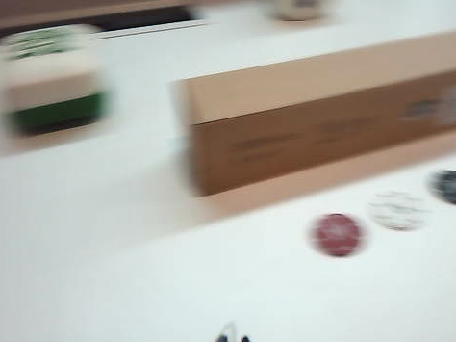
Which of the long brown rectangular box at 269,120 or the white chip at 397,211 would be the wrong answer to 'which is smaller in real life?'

the long brown rectangular box

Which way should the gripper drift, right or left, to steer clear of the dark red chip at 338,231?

left

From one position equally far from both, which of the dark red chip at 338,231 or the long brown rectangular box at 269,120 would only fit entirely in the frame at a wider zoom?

the long brown rectangular box

